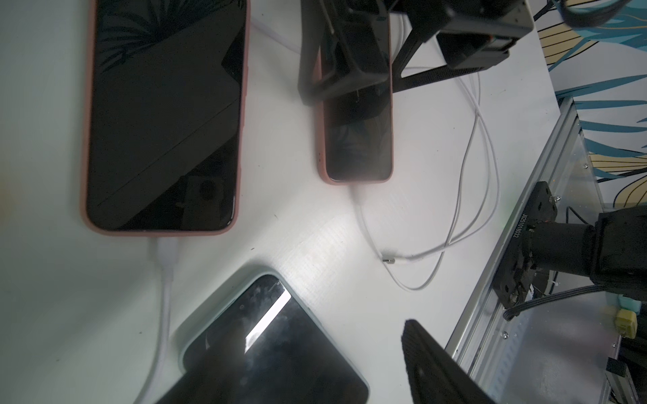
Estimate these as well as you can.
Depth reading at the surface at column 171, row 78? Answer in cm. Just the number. 12
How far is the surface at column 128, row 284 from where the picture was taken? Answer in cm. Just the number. 13
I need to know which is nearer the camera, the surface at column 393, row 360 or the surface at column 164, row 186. surface at column 164, row 186
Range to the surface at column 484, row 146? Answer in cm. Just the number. 29
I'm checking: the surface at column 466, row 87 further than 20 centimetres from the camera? Yes.
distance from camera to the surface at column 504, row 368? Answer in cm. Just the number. 31
